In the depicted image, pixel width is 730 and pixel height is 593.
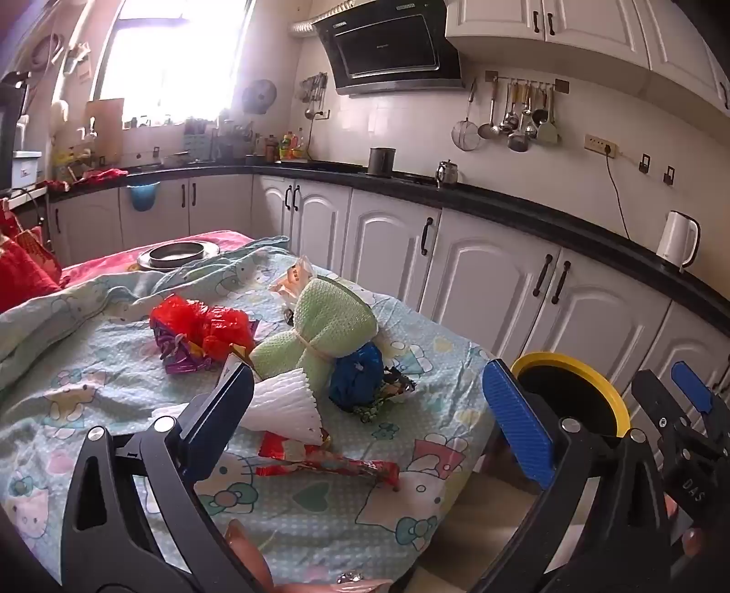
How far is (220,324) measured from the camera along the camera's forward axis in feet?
0.882

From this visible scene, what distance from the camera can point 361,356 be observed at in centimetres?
27.2

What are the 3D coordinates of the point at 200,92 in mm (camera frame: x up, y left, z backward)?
(1449, 1203, -1408)

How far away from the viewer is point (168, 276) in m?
0.390

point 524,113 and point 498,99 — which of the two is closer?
point 524,113

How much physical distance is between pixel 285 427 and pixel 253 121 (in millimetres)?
2306

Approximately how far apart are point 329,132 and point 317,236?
1032 millimetres

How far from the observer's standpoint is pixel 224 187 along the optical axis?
141.4 centimetres

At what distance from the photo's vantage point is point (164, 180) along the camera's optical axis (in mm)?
1116

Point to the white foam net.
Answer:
[285,406]

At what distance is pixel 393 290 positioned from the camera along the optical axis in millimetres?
1055

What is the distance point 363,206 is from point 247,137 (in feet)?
4.684

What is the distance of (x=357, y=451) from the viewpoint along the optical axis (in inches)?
8.32

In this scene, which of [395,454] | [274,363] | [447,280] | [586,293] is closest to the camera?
[395,454]

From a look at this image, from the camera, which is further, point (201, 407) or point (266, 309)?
point (266, 309)

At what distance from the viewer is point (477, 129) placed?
1.139 m

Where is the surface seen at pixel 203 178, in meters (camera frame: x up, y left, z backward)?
(0.627, 0.903, -1.294)

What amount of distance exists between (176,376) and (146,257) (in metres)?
0.387
